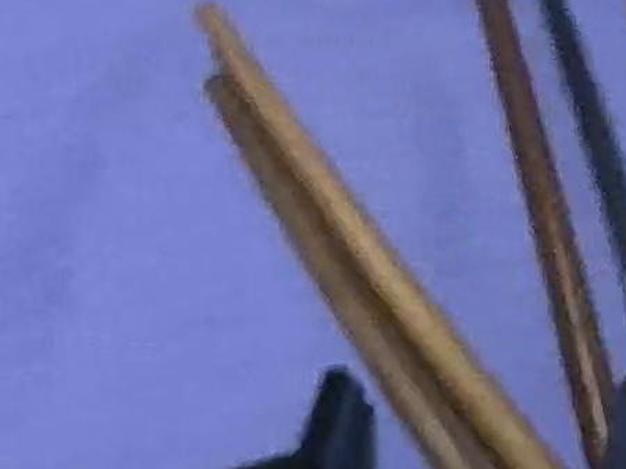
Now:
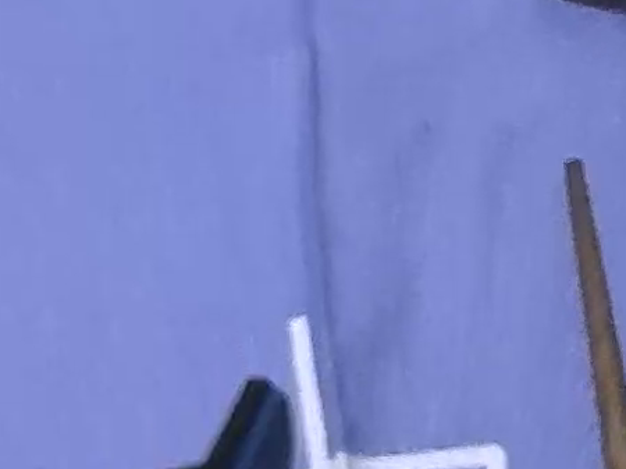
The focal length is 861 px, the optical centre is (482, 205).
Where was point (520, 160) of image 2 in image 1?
[145, 84]
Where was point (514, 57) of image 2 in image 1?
out of view
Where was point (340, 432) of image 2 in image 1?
out of view
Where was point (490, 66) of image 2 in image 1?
out of view
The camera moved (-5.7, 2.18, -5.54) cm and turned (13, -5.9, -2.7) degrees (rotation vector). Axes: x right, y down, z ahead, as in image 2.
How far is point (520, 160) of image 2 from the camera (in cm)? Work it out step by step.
Same point in image 1: (145, 84)
Lens distortion: too large to triangulate
Estimated depth: about 20.8 cm
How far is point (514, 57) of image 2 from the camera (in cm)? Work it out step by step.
Same point in image 1: out of view, so can't triangulate
Estimated depth: about 23.2 cm
